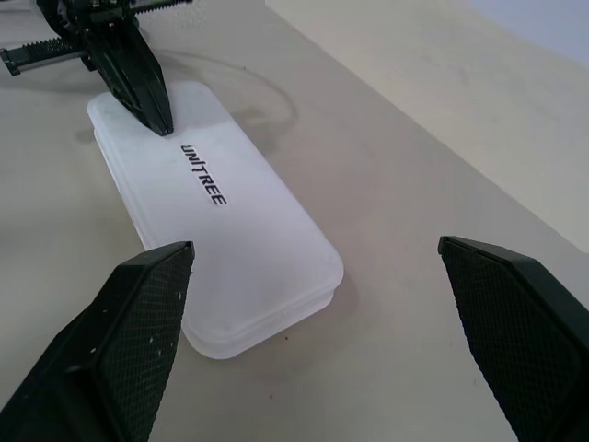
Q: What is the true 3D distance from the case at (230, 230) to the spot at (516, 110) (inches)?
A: roughly 13.8 in
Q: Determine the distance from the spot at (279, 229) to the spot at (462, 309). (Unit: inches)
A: roughly 4.3 in
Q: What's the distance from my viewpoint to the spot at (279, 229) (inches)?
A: roughly 7.3 in
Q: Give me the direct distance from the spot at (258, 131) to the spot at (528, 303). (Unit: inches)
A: roughly 8.9 in
